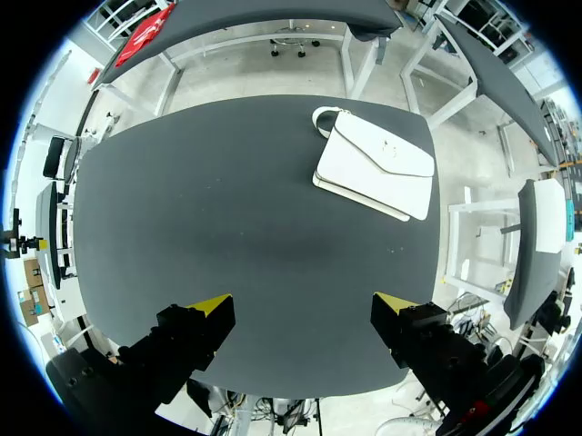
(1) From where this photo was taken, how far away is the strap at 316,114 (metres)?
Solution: About 0.300 m
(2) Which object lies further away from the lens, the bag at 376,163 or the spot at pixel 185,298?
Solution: The spot at pixel 185,298
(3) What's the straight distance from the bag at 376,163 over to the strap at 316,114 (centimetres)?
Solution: About 14.0 cm
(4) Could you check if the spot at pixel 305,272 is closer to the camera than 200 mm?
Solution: No
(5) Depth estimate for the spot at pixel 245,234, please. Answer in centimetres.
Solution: About 33.0 cm
